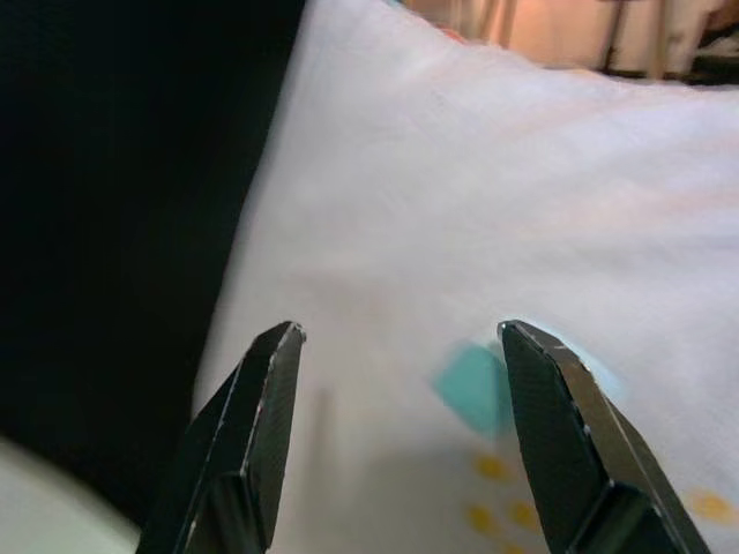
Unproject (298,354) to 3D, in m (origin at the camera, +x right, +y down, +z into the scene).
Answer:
(-0.019, 0.020, 0.119)

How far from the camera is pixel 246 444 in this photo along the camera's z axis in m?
0.073

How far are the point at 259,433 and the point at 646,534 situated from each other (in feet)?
0.199

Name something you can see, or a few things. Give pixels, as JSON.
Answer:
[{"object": "pillow", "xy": [485, 208]}]

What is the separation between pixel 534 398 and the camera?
0.094 metres

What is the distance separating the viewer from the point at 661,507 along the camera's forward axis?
0.066 meters

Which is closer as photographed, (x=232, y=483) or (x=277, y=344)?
(x=232, y=483)

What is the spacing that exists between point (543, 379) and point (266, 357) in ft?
0.170

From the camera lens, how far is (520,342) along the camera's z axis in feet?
0.339

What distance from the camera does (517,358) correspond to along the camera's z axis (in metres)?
0.105

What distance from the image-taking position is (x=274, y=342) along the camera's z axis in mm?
95

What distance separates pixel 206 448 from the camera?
0.069 m

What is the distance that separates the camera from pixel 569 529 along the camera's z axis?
0.256 feet

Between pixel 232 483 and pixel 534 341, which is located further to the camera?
pixel 534 341

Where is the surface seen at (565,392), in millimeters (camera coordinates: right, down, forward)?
(33, 20, 81)

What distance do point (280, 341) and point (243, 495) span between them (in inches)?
1.29
